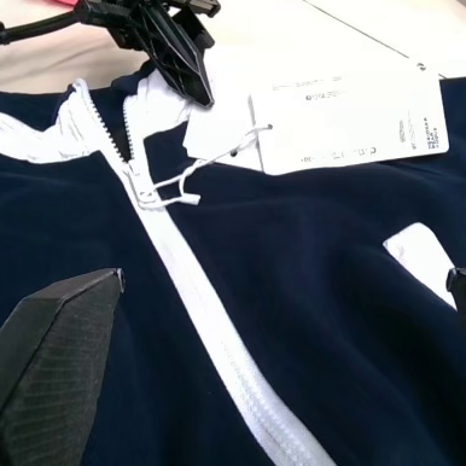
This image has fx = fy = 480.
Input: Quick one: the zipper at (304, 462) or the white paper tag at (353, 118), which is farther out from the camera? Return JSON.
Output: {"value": "white paper tag"}
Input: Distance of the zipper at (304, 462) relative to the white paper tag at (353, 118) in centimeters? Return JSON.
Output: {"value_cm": 19.7}
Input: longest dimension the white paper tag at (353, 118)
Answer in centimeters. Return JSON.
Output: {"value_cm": 10.1}
